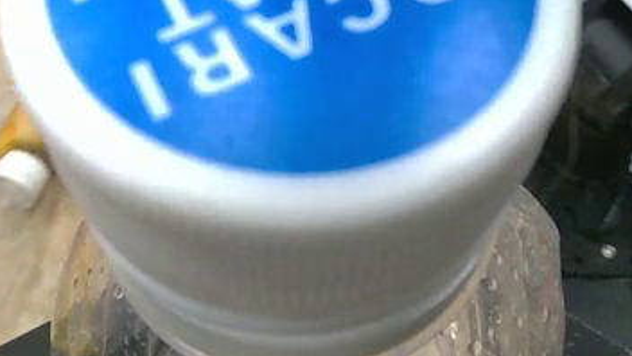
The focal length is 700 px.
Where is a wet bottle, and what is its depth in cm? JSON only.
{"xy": [289, 2], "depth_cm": 4.4}
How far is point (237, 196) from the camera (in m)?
0.039
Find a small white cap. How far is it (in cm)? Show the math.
Pixel: (18, 177)
Edge pixels: (0, 160), (41, 192)
Apparent span = sqrt((41 - 0)^2 + (192 - 160)^2) = 52 px
Actual span ≈ 3.1 cm
Distance from the camera = focal length * actual span / apparent span = 700 * 3.1 / 52 = 41.7 cm
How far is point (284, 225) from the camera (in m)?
0.040
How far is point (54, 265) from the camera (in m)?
0.440
